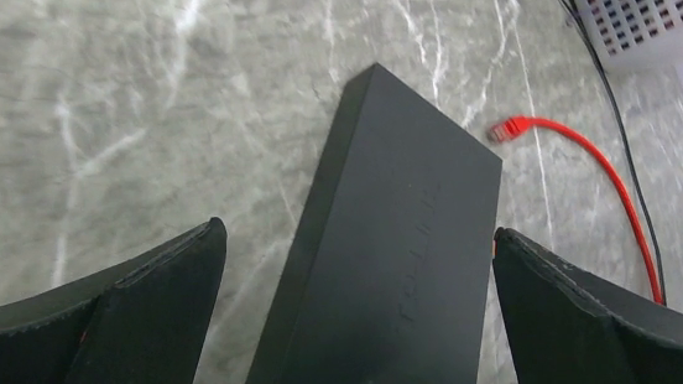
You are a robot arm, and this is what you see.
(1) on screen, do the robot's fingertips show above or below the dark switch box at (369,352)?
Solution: above
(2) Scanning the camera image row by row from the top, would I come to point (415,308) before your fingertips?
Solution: no
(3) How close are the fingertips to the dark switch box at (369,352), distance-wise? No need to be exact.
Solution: ~6 cm
